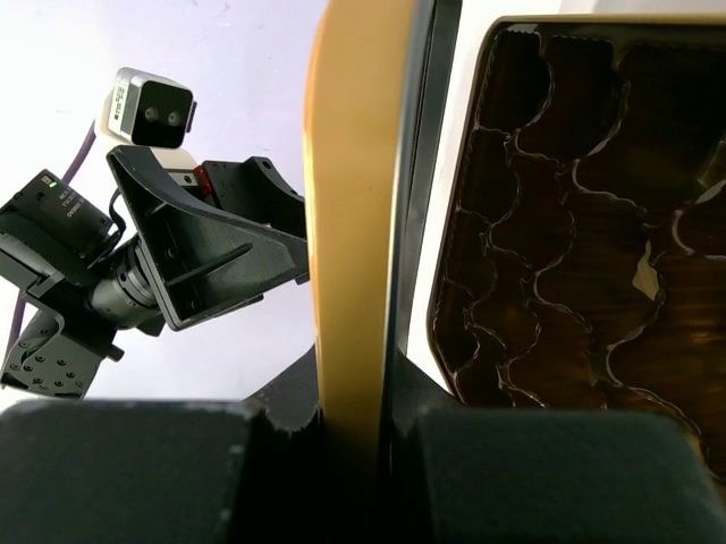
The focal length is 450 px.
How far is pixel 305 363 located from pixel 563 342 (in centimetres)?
11.2

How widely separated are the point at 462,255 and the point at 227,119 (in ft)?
1.498

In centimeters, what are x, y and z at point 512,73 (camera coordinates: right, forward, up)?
(6.7, 20.0, 9.0)

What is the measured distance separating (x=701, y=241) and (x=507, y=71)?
0.125 meters

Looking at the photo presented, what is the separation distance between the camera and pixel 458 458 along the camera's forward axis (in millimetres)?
33

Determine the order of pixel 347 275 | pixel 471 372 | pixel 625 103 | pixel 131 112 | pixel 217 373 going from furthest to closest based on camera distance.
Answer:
pixel 217 373
pixel 131 112
pixel 471 372
pixel 625 103
pixel 347 275

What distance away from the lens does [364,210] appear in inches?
2.24

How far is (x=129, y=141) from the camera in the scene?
0.896 feet

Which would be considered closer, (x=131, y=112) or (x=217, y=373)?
(x=131, y=112)

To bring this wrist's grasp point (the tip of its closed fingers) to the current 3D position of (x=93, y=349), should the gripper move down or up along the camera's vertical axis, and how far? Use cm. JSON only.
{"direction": "down", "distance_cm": 3.8}

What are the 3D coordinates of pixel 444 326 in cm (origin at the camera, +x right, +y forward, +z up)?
(4.9, 27.2, -3.4)

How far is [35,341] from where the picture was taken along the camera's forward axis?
30.9 cm

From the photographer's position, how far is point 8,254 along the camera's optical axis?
28.1 cm

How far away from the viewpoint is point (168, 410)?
0.113 feet

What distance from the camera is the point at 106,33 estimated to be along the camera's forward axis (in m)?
0.515

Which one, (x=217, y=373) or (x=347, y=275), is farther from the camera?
(x=217, y=373)

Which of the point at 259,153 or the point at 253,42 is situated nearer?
the point at 253,42

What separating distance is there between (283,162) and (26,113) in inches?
12.57

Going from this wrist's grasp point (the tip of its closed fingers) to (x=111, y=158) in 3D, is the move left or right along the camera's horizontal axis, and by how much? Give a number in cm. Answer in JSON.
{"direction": "left", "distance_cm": 12.7}

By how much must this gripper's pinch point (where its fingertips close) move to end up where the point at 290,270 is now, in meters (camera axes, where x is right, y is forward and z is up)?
(-0.033, 0.067, 0.019)

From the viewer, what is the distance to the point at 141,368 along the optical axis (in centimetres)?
78.0

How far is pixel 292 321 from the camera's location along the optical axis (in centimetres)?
79.6

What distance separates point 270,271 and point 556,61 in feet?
0.501

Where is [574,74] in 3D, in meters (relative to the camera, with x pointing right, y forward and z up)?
(0.077, 0.162, 0.073)

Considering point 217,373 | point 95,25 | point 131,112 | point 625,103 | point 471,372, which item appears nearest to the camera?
point 625,103

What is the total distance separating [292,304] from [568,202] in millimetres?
657

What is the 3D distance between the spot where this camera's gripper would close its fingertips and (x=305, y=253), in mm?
74
